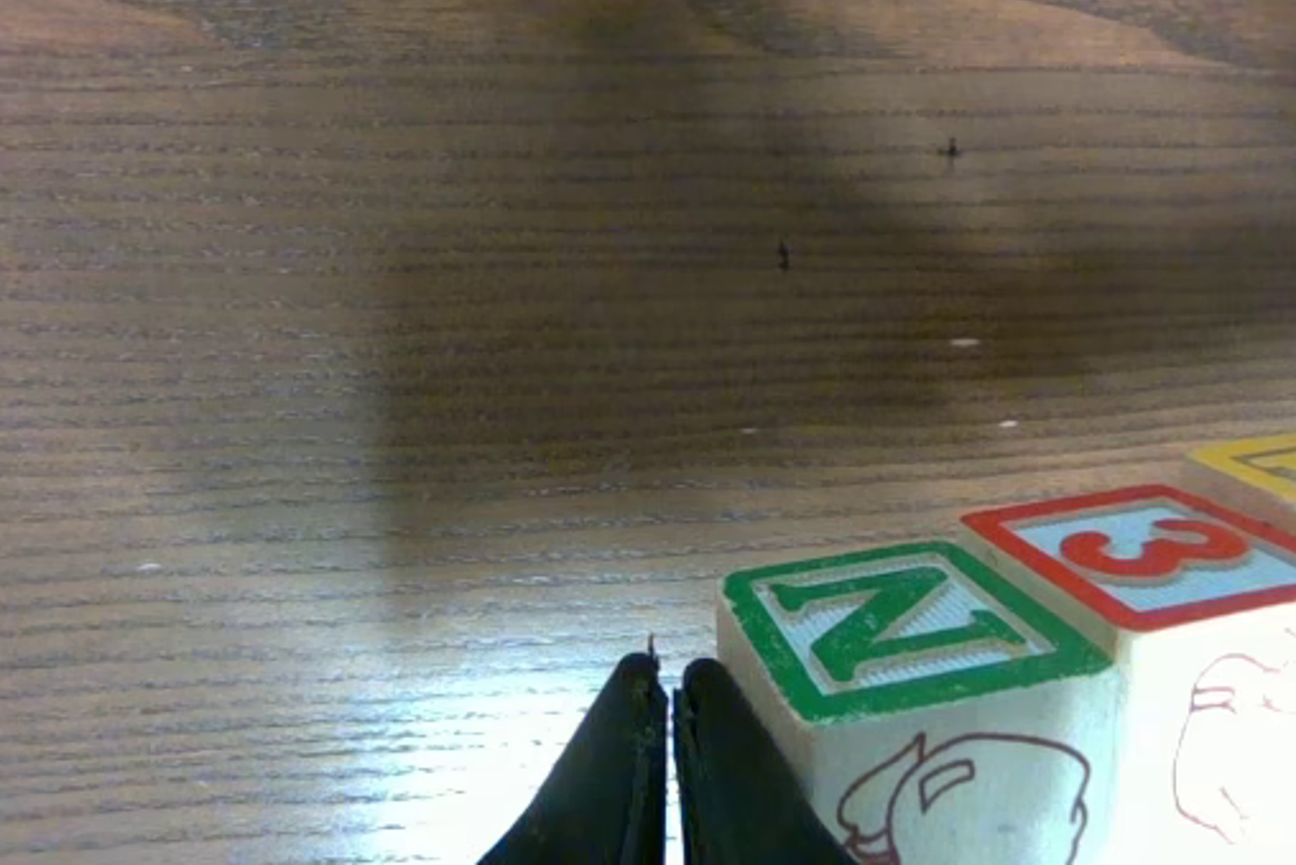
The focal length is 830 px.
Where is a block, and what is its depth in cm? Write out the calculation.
Location: (935, 697)
Edge pixels: (751, 704), (1116, 704)
Size in pixels = 1116 − 751 = 365 px
True size ≈ 3.3 cm
Depth = focal length × true size ÷ size in pixels = 830 × 3.3 ÷ 365 = 7.5 cm
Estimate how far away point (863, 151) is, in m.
0.151
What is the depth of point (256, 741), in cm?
13.5
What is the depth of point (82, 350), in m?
0.129
